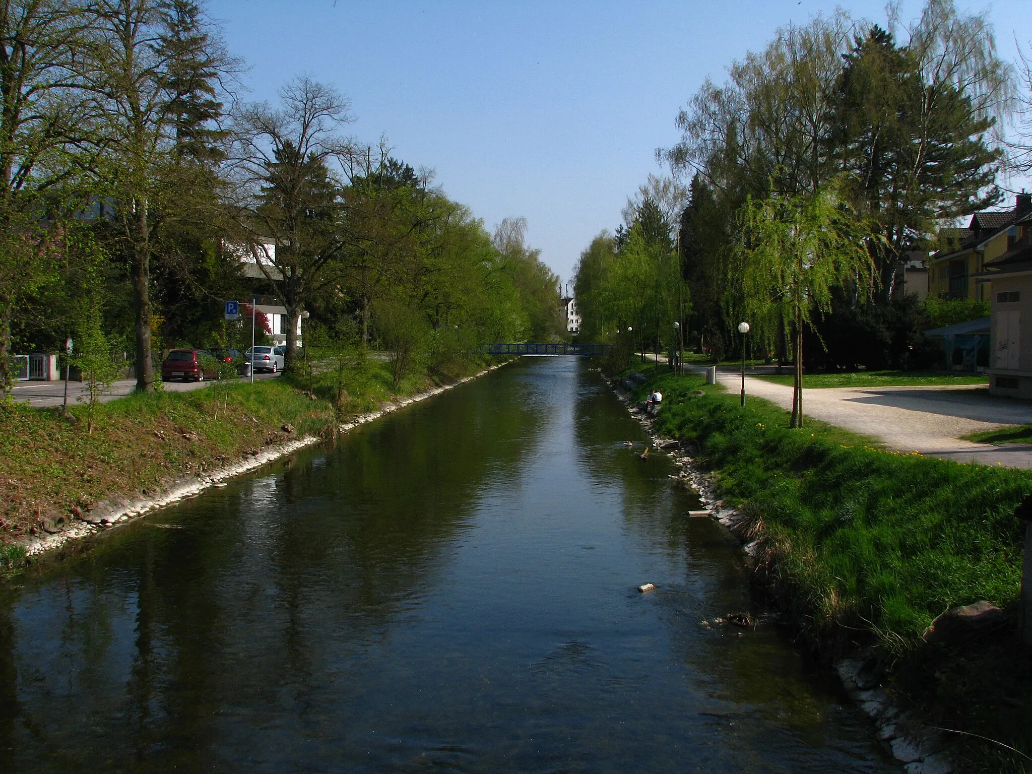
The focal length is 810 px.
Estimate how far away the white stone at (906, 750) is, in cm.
701.2
